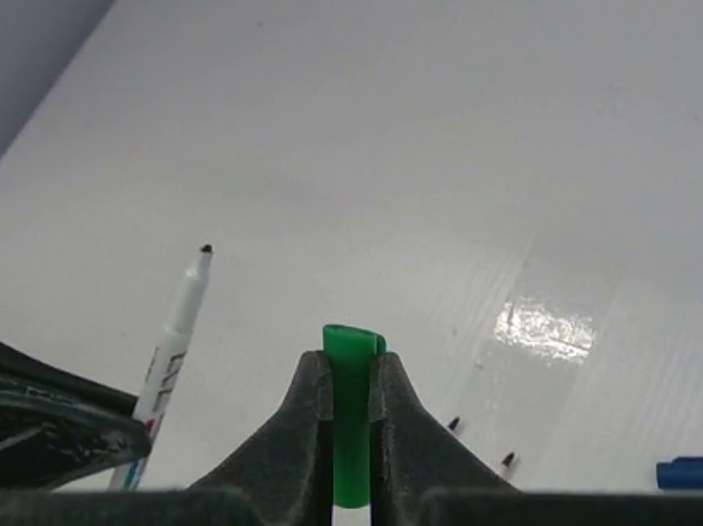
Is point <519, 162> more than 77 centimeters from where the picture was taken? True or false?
False
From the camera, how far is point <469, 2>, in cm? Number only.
46.3
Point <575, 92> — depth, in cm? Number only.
38.4
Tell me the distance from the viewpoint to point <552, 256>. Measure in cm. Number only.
34.0
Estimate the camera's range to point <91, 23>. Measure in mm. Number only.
733
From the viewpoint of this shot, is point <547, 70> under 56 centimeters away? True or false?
True
